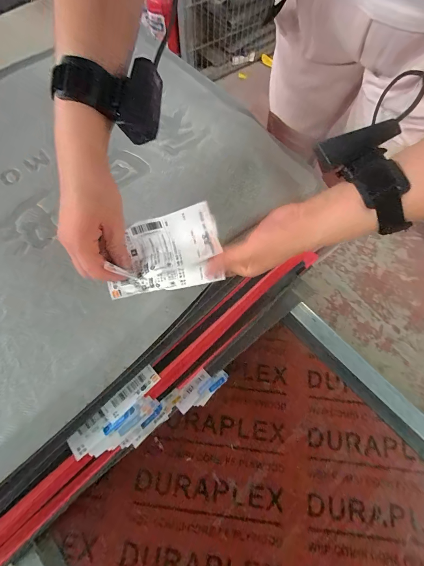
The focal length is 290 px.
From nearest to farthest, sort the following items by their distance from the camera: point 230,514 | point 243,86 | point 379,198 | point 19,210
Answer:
point 379,198
point 19,210
point 230,514
point 243,86

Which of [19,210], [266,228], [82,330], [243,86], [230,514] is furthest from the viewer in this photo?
[243,86]

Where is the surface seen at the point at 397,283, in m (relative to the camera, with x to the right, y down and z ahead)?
(0.604, 0.000, 0.946)

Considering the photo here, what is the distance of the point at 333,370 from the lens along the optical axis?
595mm

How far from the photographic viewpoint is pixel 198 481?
1.768ft

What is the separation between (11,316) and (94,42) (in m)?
0.32

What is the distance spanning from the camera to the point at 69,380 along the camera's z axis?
1.090ft

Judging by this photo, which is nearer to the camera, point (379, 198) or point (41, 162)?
point (379, 198)

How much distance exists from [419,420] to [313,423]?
0.20m

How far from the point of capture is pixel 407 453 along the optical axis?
21.31 inches

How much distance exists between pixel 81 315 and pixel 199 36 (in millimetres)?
1279

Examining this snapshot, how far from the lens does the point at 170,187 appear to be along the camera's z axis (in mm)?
441

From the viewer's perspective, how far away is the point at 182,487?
536mm

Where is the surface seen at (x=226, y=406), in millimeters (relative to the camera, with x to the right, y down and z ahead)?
(28, 237, 580)

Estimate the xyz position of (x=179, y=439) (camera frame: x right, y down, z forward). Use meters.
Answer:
(-0.061, 0.289, 0.561)

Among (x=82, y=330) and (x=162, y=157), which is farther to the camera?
(x=162, y=157)

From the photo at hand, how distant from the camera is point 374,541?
1.642 ft

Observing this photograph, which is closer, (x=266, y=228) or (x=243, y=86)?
(x=266, y=228)

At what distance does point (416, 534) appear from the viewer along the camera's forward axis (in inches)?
19.51

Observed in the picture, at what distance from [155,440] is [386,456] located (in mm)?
419

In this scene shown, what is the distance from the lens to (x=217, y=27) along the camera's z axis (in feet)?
3.70

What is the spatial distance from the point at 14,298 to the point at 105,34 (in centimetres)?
32.0

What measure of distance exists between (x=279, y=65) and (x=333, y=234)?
43.5 cm
